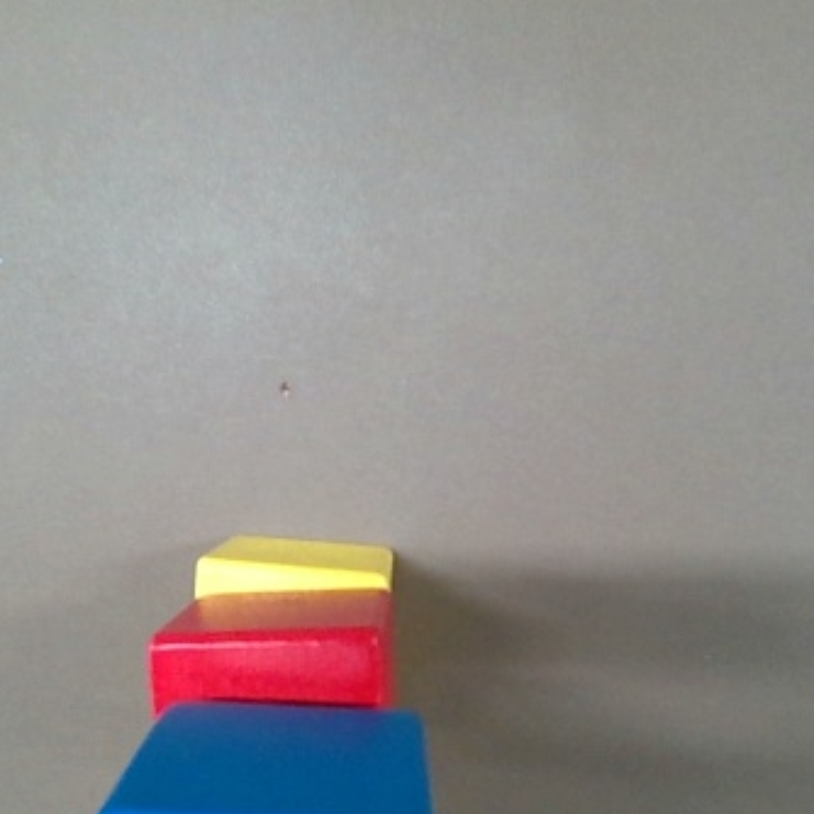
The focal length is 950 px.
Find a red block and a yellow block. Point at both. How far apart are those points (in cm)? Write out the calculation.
Red block: pixel (310, 644), depth ≈ 18.4 cm
Yellow block: pixel (249, 564), depth ≈ 23.9 cm
Gap in the image plane ≈ 2.2 cm
Depth gap = 23.9 − 18.4 = 5.5 cm
Distance = √(gap in the image plane² + depth gap²) = √(2.2² + 5.5²) = 5.9 cm
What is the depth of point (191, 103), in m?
0.274
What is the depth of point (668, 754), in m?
0.285
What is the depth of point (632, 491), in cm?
27.6
